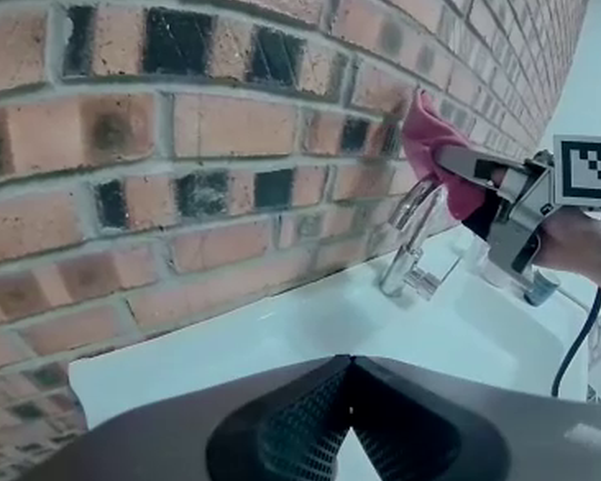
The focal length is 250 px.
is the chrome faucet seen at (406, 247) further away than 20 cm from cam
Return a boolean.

True

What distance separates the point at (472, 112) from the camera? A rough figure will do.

38 cm.

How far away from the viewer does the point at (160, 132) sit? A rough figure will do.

17 cm.

